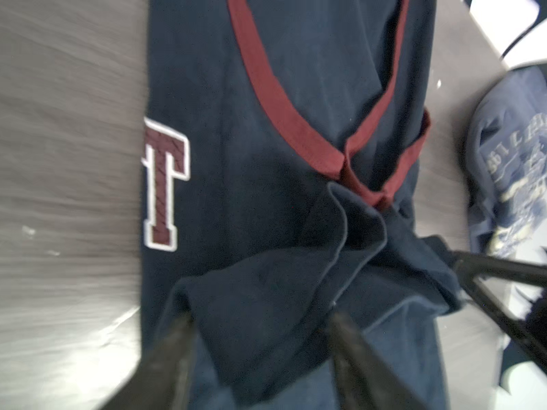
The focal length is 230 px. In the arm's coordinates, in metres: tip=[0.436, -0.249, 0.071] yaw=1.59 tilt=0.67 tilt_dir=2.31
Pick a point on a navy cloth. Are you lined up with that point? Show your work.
Navy cloth: pixel (510, 131)
Where the gripper would land, going straight down: (208, 285)
Offset right in the picture ≈ 0.360 m
Offset up in the picture ≈ 0.116 m
Picture right, in the arm's axes = (cos(yaw), sin(yaw)) = (cos(1.59), sin(1.59)) = (-0.019, 1.000)
Picture up, in the arm's axes = (-sin(yaw), cos(yaw)) = (-1.000, -0.019)
Move = offset right · picture right + offset up · picture up = 0.360 · (-0.019, 1.000) + 0.116 · (-1.000, -0.019) = (-0.123, 0.358) m
Target = tip + move = (0.436, -0.249) + (-0.123, 0.358) = (0.313, 0.109) m
Length of the move = √((-0.123)² + 0.358²) = 0.379 m
Lined up (within 0.02 m)? 0.379 ≥ 0.02, so no
